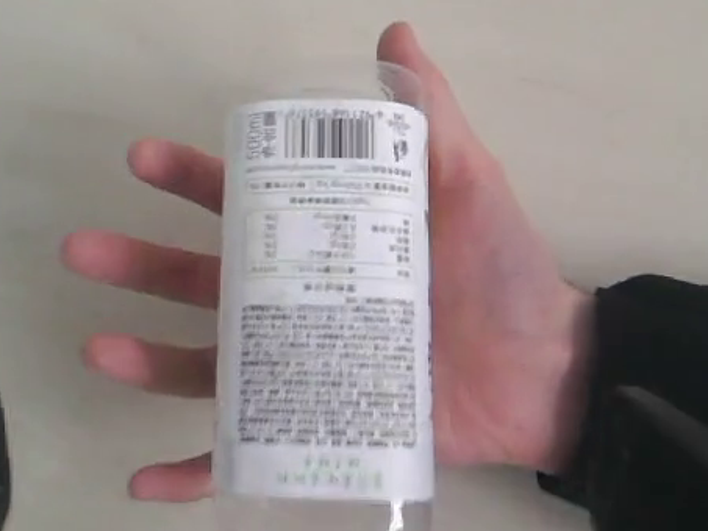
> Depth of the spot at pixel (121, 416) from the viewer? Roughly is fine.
32 cm
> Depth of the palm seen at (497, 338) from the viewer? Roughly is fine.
23 cm
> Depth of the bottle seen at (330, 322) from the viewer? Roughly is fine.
16 cm
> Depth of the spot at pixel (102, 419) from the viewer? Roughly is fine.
32 cm
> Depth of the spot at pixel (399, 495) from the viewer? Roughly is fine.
16 cm
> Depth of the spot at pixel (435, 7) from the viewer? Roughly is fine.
34 cm
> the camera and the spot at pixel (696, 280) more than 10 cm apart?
yes
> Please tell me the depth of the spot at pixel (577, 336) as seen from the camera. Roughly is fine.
23 cm
